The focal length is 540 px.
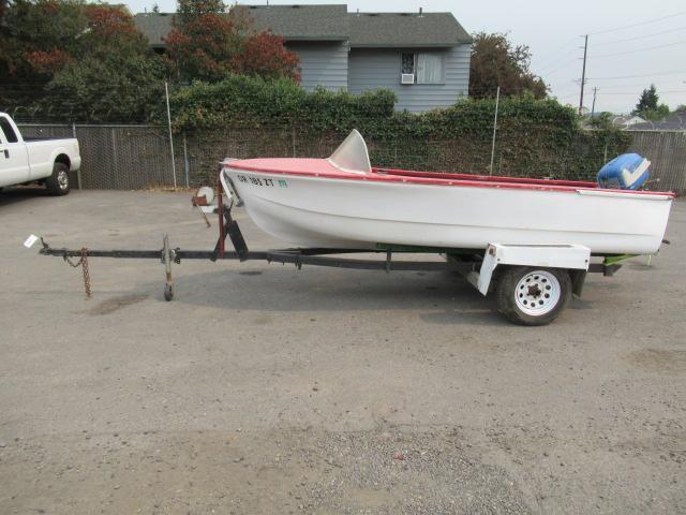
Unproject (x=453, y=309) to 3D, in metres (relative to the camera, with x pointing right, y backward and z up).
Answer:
(1.22, -5.93, -0.57)

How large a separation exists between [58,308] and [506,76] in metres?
26.4

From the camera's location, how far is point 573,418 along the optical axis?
12.1 feet

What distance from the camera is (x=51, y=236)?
9641mm

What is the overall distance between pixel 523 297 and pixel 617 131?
11.9 metres

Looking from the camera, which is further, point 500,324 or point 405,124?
point 405,124

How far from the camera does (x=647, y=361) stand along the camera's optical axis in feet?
15.2

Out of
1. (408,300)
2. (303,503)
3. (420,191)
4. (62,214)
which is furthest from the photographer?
(62,214)

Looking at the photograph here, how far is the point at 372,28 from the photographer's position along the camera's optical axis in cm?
2234

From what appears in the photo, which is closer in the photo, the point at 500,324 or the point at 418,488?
the point at 418,488

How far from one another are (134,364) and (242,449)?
163 centimetres

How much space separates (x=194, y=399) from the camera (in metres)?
3.91

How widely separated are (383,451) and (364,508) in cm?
51

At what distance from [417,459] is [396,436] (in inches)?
10.5

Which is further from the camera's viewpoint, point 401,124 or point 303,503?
point 401,124

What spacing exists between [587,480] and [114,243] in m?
8.21

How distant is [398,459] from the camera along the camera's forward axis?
3.23 meters

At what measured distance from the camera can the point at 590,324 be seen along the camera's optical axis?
553 cm

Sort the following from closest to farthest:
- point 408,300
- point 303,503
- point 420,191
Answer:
1. point 303,503
2. point 420,191
3. point 408,300

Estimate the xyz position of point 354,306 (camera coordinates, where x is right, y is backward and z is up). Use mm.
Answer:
(125, -6012, -542)

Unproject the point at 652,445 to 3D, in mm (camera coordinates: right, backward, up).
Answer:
(1939, -3393, -1180)

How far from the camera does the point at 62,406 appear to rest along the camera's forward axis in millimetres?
3811

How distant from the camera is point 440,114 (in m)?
15.2
